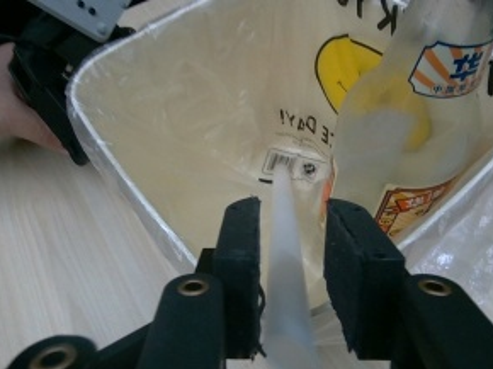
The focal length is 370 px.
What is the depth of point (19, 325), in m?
0.255
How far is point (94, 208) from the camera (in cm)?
30.1
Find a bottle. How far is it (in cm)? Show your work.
Pixel: (408, 119)
Opposite edges: (375, 68), (478, 137)
Size in the image = √((478 - 375)² + (137 - 68)²) = 124 px
Real size ≈ 5.2 cm
Depth = focal length · real size / size in the image = 370 · 5.2 / 124 = 15.5 cm
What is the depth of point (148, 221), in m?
0.128
